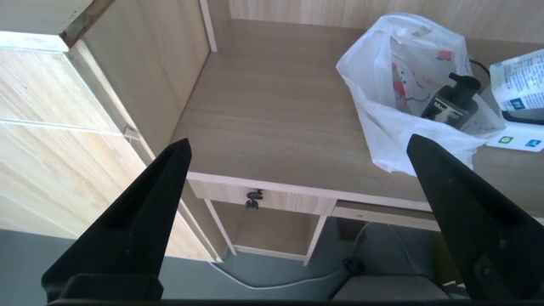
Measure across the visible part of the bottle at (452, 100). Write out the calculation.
True span: about 6.1 cm
Edges: (438, 90), (472, 114)
Span in the image = sqrt((472 - 438)^2 + (114 - 90)^2) = 42 px
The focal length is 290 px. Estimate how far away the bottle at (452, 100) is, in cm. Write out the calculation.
Distance = focal length * true span / span in the image = 290 * 6.1 / 42 = 42.1 cm
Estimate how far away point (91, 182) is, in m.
0.538
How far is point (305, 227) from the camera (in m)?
1.013
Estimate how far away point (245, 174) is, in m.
0.472
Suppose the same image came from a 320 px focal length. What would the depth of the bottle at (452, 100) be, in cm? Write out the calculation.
Distance = focal length * true span / span in the image = 320 * 6.1 / 42 = 46.5 cm
